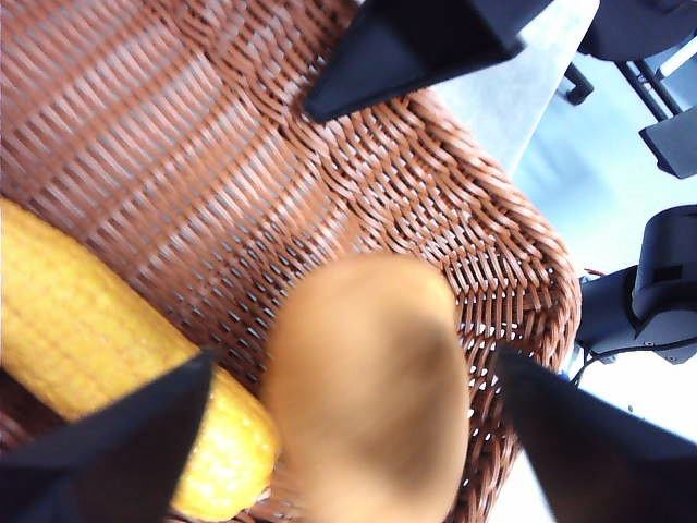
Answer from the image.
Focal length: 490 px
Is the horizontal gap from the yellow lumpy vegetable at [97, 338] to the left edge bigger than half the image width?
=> No
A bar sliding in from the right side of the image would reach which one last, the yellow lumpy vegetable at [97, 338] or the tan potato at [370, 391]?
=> The yellow lumpy vegetable
